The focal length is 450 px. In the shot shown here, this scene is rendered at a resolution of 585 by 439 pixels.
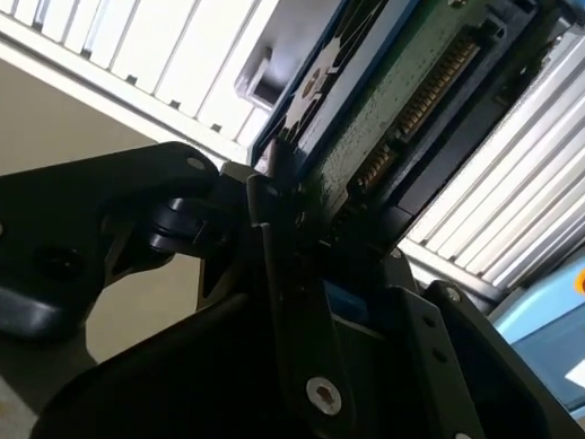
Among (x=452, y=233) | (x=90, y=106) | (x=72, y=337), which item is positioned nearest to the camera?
(x=72, y=337)

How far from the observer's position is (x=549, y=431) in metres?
0.09

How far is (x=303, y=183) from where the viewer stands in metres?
0.14

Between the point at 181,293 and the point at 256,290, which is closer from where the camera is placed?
the point at 256,290

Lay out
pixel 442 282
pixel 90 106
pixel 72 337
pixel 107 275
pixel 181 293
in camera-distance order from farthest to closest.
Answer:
pixel 181 293 → pixel 90 106 → pixel 442 282 → pixel 107 275 → pixel 72 337

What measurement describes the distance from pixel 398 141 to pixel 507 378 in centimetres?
5.7

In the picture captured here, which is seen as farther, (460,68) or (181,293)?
(181,293)

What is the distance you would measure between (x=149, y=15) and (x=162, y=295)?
0.32 m

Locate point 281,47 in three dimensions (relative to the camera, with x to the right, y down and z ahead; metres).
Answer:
(-0.008, -0.137, 0.350)

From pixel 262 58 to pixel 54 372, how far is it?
33.4 cm

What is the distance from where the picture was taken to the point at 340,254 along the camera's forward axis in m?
0.12

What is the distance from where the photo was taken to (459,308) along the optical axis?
0.11 m

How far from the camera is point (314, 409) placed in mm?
66

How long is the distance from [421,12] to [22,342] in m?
0.11

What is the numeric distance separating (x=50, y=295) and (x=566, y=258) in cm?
51.5

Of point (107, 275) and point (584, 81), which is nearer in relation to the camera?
point (107, 275)

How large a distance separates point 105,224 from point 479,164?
15.24 inches

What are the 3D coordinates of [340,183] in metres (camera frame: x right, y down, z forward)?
(0.012, -0.009, 0.116)

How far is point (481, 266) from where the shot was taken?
0.47 m

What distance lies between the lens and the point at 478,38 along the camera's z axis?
0.09 m

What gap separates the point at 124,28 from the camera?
14.05 inches

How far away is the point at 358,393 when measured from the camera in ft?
0.27

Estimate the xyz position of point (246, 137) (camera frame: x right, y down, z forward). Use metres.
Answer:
(-0.041, -0.075, 0.403)
